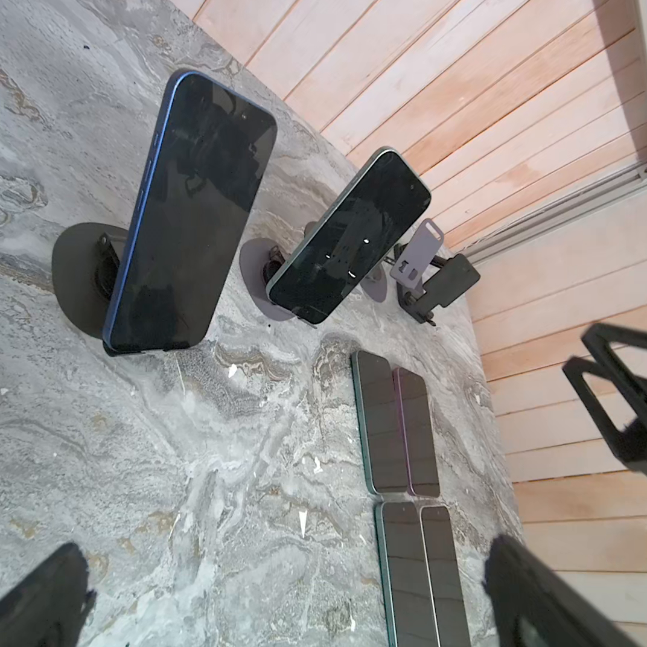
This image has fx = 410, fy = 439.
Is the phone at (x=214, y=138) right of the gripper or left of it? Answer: left
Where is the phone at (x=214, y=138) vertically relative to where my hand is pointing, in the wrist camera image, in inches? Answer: 2.9 in up
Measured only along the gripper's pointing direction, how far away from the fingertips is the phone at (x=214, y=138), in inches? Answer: approx. 6.3 in
